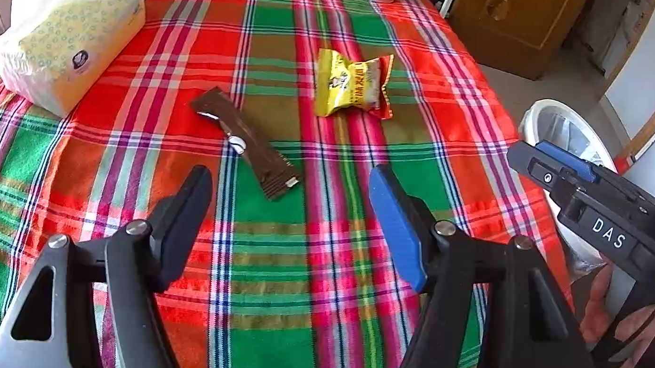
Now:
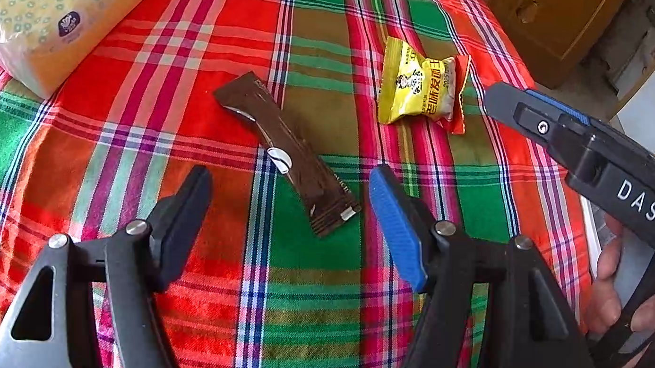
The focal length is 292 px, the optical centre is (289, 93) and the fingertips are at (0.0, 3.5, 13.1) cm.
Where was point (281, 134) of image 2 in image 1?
[238, 128]
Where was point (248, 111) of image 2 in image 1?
[215, 114]
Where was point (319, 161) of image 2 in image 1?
[269, 146]
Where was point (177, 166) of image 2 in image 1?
[166, 155]
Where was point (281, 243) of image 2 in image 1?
[241, 204]
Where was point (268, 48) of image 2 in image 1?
[230, 68]
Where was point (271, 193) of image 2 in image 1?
[234, 171]
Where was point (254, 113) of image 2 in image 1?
[220, 115]
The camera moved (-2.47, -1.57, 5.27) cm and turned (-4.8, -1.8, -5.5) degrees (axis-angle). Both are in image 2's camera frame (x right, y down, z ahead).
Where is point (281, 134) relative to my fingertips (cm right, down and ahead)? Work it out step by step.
Match in image 1: (238, 128)
Lens distortion: small
Without the rotation = (238, 128) rotated by (4.8, 1.8, 5.5) degrees = (246, 99)
Parallax in x = 246 - 281 = -35 px
Pixels from centre = 246 - 289 = -43 px
Depth = (focal length * move right - pixels from centre * move ahead) / parallax = (292 * (-2.47) - (-43) * 5.27) / (-35) = (-721.24 - (-226.61)) / (-35) = -494.63 / (-35) = 14.1 cm
Right of the camera = (x - centre x) * depth / focal length = (281 - 289) * 14.1 / 292 = -0.4 cm
Down from the camera = (y - centre y) * depth / focal length = (134 - 93) * 14.1 / 292 = 2.0 cm
From the fingertips = (right, down, depth) - fingertips = (-0.4, 2.0, 14.1) - (0.0, 3.5, 13.1) = (-0.4, -1.5, 1.0) cm
Between the fingers? maybe
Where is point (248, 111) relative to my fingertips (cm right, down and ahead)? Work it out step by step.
Match in image 1: (215, 114)
Lens distortion: small
Without the rotation = (215, 114) rotated by (4.8, 1.8, 5.5) degrees = (224, 83)
Parallax in y = 83 - 111 = -28 px
Pixels from centre = 83 - 93 = -10 px
Depth = (focal length * move down - pixels from centre * move ahead) / parallax = (292 * (-1.57) - (-10) * 5.27) / (-28) = (-458.44 - (-52.7)) / (-28) = -405.74 / (-28) = 14.5 cm
Right of the camera = (x - centre x) * depth / focal length = (248 - 289) * 14.5 / 292 = -2.0 cm
Down from the camera = (y - centre y) * depth / focal length = (111 - 93) * 14.5 / 292 = 0.9 cm
From the fingertips = (right, down, depth) - fingertips = (-2.0, 0.9, 14.5) - (0.0, 3.5, 13.1) = (-2.0, -2.6, 1.4) cm
Between the fingers? no
